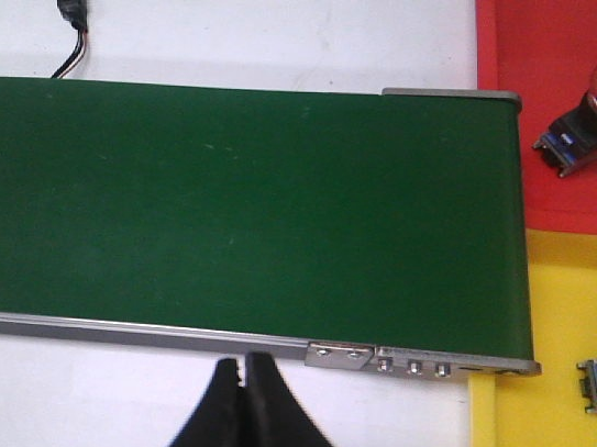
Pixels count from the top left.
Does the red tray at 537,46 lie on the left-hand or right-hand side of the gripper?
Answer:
right
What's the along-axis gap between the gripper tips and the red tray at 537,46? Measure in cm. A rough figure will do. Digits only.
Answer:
34
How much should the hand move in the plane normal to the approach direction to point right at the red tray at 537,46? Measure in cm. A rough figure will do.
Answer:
22 to the right / 7 up
